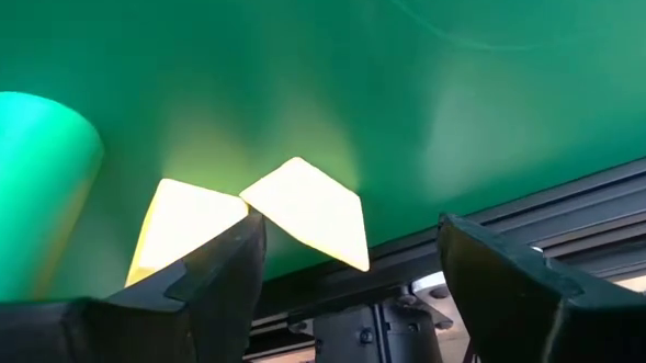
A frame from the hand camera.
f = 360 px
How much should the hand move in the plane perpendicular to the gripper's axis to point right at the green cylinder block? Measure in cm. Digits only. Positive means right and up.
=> [-7.8, 3.1]
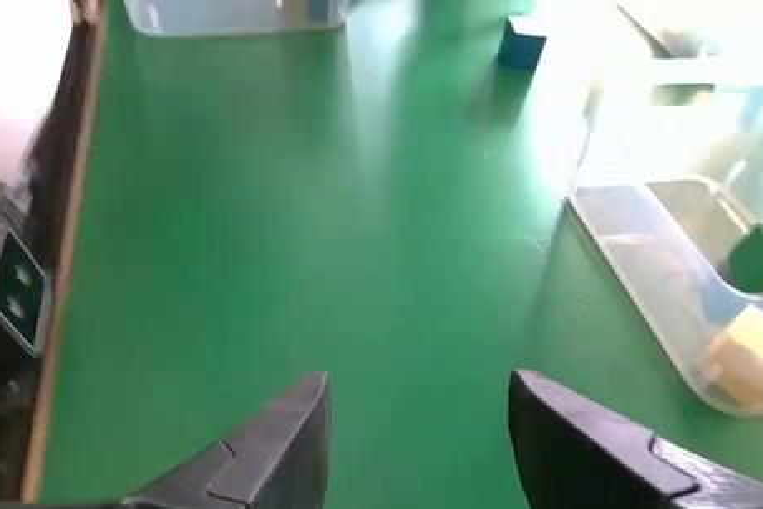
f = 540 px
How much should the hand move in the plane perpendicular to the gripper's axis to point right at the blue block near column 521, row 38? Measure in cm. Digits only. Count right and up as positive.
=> [10.6, 10.1]
